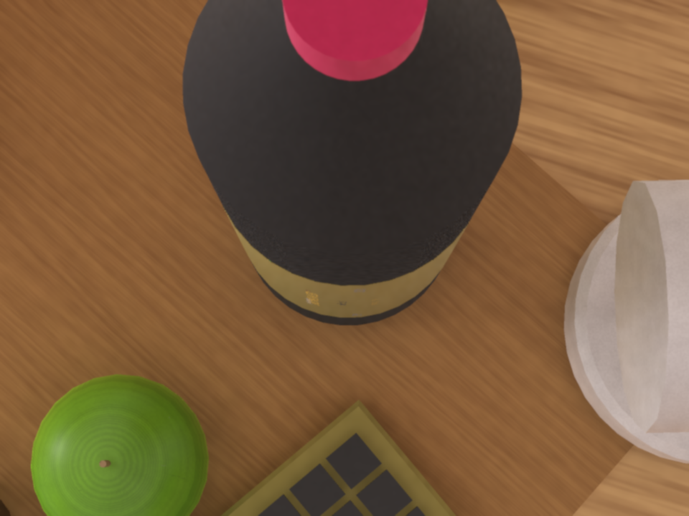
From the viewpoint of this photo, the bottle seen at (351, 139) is thirty-three centimetres away.
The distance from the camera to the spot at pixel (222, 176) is thirty-six centimetres.
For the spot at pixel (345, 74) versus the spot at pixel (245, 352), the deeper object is the spot at pixel (245, 352).
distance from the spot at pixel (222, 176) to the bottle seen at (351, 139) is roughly five centimetres
